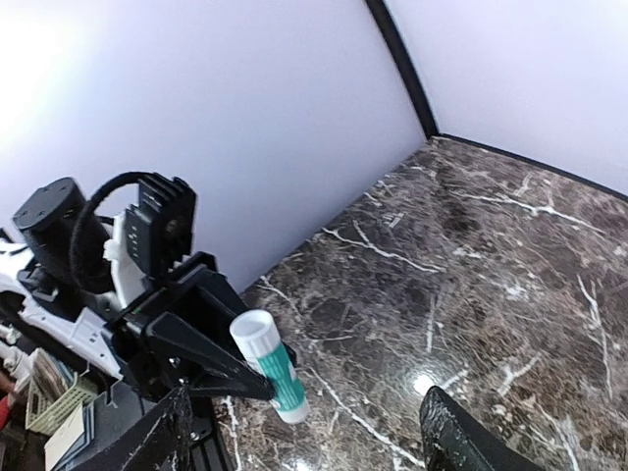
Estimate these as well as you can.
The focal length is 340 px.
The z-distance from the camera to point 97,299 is two hundred twenty-three millimetres.
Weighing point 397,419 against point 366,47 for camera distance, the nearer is point 397,419.
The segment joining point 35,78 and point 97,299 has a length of four hundred sixty-six millimetres.
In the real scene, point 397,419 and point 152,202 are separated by three hundred sixty millimetres, point to point.
